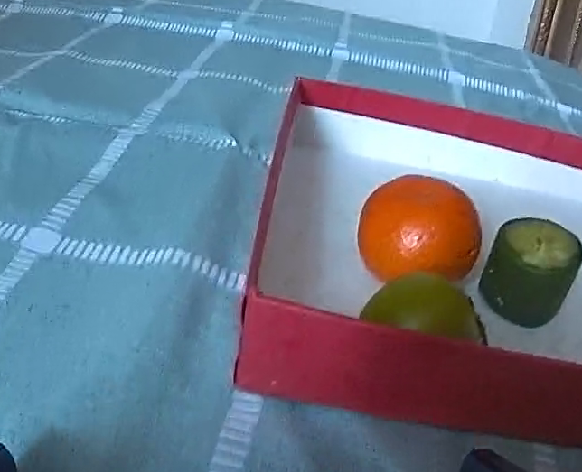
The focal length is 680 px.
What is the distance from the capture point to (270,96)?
398 millimetres

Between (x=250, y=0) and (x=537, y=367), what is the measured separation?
1.783 ft

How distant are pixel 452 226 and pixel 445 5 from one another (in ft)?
2.501

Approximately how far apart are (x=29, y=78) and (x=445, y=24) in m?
0.685

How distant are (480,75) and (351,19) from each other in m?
0.153

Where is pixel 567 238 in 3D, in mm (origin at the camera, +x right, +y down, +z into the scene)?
(99, 0, 227)

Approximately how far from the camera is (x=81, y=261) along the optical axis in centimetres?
22.7

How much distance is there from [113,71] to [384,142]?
17.5 cm

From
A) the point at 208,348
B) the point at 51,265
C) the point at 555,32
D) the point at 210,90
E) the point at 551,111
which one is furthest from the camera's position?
the point at 555,32

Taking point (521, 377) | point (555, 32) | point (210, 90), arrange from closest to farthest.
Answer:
point (521, 377), point (210, 90), point (555, 32)

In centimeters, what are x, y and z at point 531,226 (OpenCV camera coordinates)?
(8.6, -0.5, 23.1)

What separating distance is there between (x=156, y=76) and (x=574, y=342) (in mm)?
286

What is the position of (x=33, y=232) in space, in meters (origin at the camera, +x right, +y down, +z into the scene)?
(-0.095, -0.002, 0.237)

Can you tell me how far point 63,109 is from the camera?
337mm

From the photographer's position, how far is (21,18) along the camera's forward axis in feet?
1.601

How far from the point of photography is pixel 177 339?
199 mm

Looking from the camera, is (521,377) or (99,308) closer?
(521,377)

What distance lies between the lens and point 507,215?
0.306m

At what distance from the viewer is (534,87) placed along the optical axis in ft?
1.774

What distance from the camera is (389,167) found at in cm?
33.1

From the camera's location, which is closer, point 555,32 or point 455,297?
point 455,297

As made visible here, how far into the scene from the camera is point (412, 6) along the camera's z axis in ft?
2.919

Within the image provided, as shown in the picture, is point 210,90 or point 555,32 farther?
point 555,32
